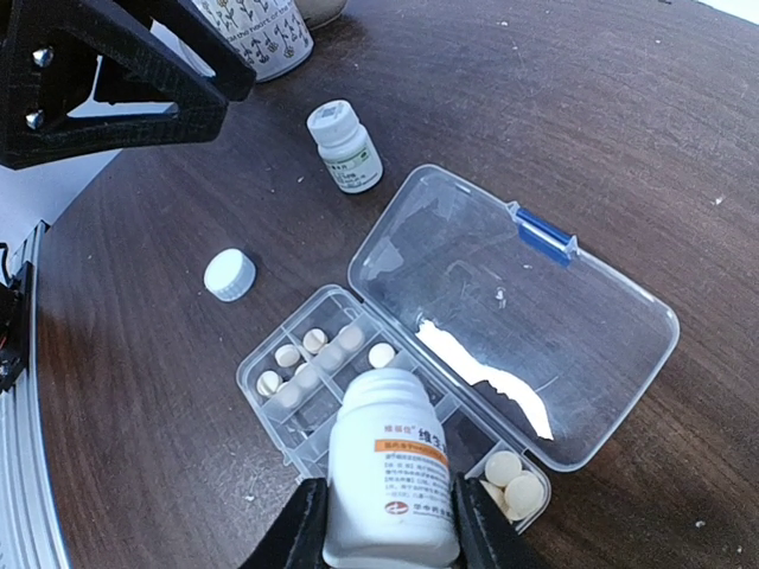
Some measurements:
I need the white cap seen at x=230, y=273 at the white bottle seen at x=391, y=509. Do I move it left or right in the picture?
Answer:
Right
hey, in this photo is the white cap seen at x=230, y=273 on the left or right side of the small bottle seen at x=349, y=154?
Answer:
Left
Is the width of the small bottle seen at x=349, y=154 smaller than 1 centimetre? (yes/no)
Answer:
No
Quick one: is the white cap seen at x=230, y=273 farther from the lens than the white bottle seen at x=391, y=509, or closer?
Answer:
Farther
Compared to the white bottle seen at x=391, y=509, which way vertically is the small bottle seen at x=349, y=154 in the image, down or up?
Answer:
Up
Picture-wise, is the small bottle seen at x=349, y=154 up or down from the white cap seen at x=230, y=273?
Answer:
Up
